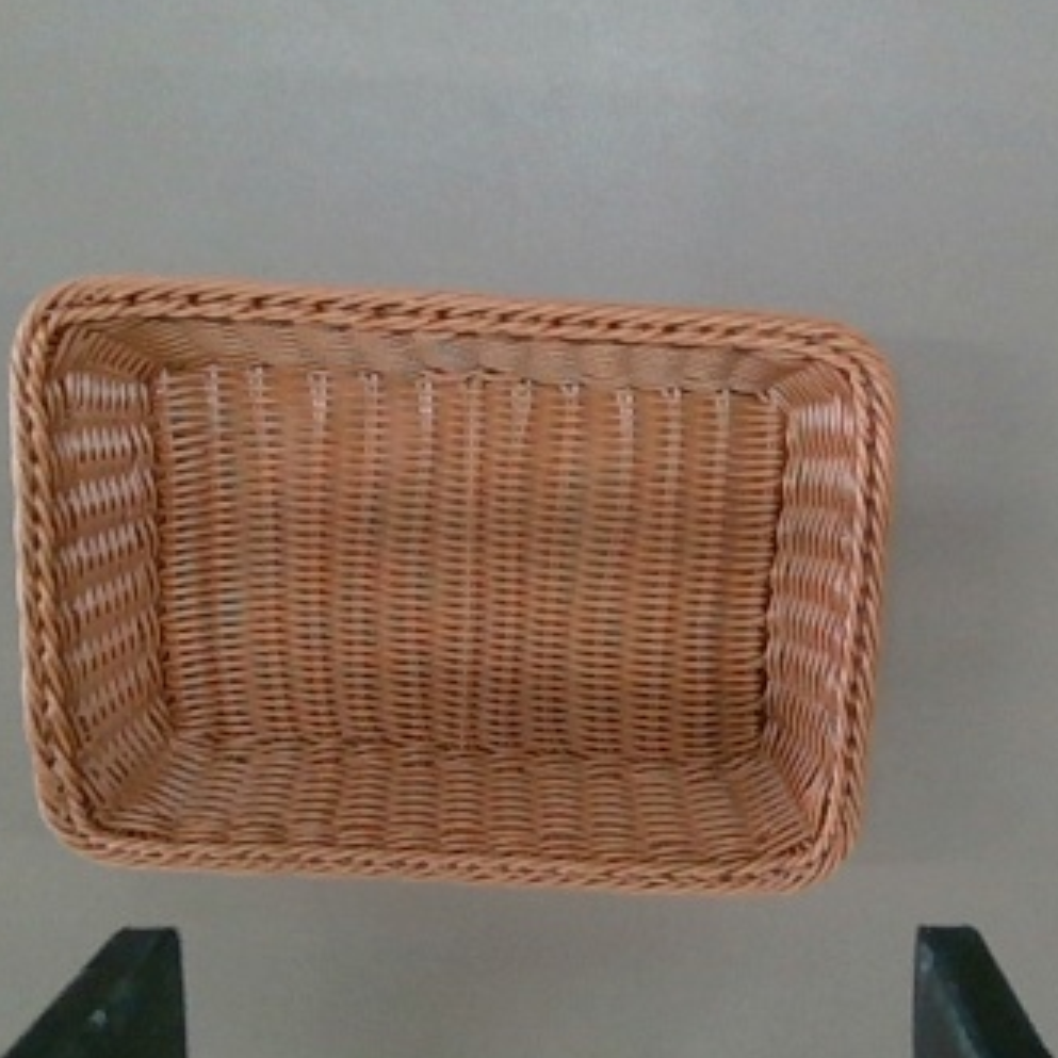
Q: Give an estimate of the overall length of the brown basket near <410, 583>. In inches, please.
A: 13.2 in
Q: Determine the physical width of the brown basket near <410, 583>. In inches, please.
A: 9.2 in
